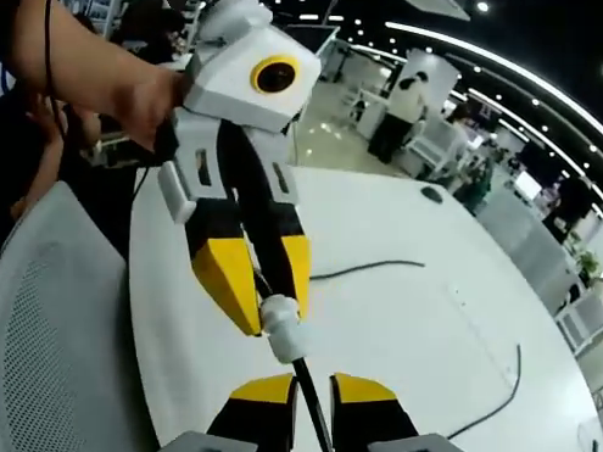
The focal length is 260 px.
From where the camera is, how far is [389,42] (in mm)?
4580

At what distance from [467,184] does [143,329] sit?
8.872ft

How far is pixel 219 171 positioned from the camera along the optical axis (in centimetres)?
12.4

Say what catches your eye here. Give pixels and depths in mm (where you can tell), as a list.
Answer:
- mesh chair (49,350)
- gland (280,328): 107 mm
- cable (317,417)

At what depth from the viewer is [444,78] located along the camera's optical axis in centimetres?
425.0

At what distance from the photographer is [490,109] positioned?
94.44 inches

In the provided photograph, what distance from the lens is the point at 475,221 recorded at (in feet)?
3.129

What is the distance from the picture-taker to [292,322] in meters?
0.109

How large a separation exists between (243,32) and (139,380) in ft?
1.072

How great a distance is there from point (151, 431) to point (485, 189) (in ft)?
9.061

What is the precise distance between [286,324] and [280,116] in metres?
0.119

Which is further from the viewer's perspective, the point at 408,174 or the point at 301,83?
the point at 408,174

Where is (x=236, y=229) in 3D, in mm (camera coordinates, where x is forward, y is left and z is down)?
(117, 30, 1)

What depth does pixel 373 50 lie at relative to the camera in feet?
15.942

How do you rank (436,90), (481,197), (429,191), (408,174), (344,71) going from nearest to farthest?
1. (429,191)
2. (481,197)
3. (408,174)
4. (436,90)
5. (344,71)

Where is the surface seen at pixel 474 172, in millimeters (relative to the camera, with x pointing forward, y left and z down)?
(2125, -1715, -577)

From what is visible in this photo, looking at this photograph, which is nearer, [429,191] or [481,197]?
[429,191]

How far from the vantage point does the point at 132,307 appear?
0.264 metres
